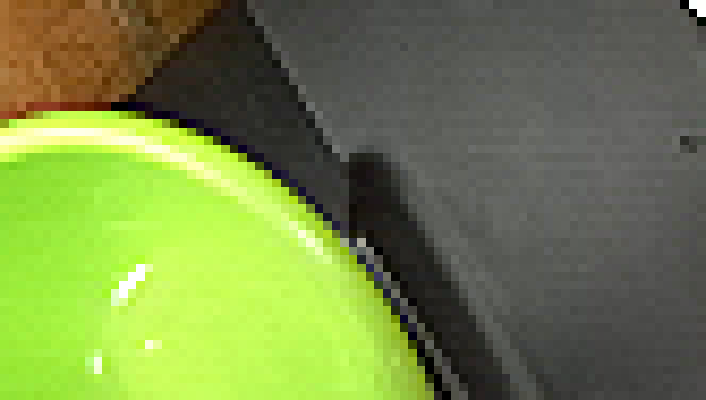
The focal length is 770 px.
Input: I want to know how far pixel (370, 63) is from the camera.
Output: Depth: 49.8 centimeters.
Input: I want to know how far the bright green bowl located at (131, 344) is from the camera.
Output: Depth: 16.3 centimeters.
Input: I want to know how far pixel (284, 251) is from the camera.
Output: Depth: 14.2 centimeters.
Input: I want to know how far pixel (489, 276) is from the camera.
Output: Depth: 46.7 centimeters.
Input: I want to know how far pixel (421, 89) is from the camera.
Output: Depth: 48.3 centimeters.
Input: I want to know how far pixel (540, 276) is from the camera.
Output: Depth: 45.3 centimeters.
